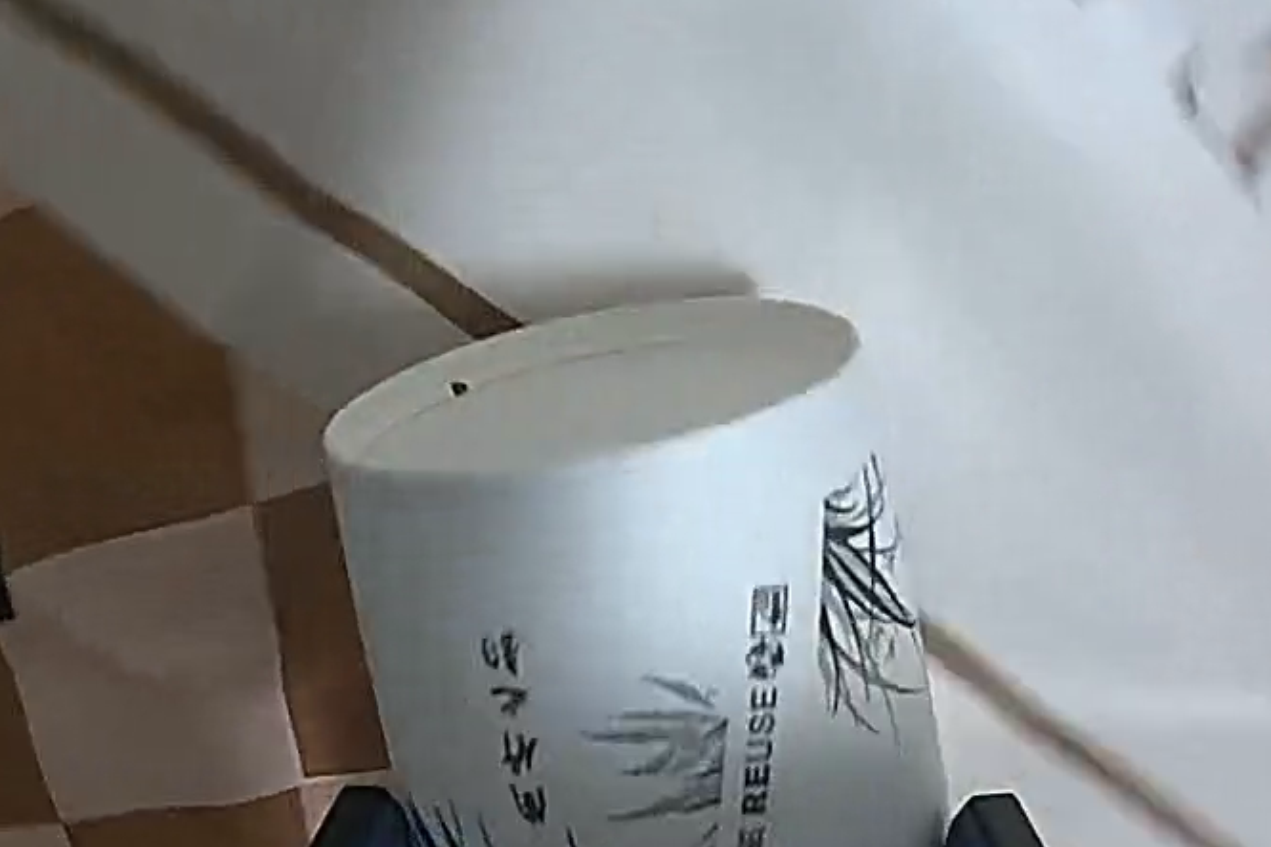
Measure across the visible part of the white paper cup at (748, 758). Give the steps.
Physical size ≈ 5.3 cm
Opposite edges: (414, 831), (935, 718)
Size in pixels = √((935 - 414)² + (831 - 718)²) = 533 px
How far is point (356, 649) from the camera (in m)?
0.196
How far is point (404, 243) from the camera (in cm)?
15.9
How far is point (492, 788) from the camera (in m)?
0.105
